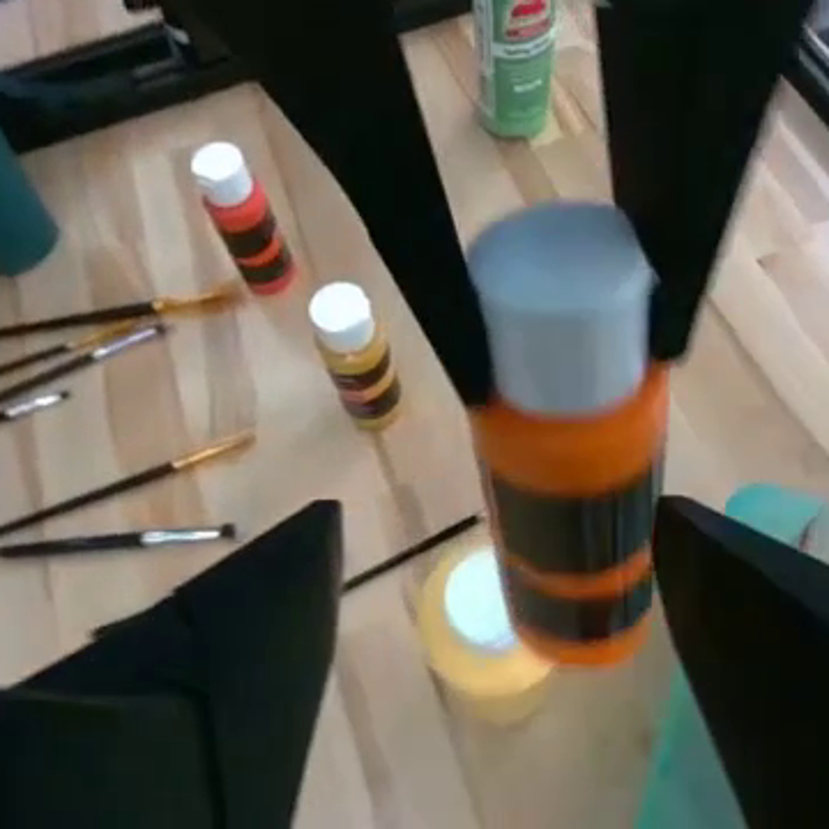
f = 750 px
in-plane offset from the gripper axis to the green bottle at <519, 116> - right: 1.4 in, up: 2.6 in
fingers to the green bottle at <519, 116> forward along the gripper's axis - 17.2 in
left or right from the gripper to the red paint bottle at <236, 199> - left
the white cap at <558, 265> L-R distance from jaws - right: 0.2 in
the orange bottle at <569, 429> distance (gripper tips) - 0.8 in
